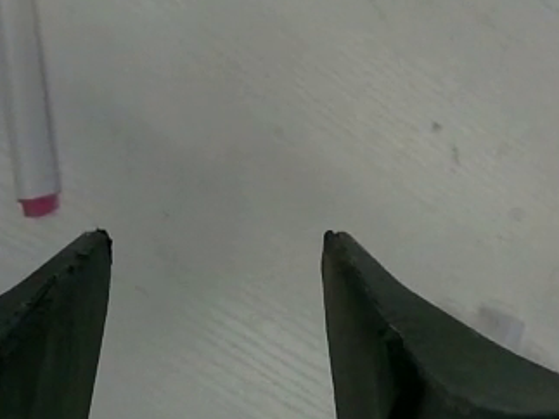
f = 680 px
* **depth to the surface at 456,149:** 0.238 m
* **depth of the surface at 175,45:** 0.221 m
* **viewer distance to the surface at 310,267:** 0.240 m
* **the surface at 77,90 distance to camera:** 0.221 m
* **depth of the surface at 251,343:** 0.242 m
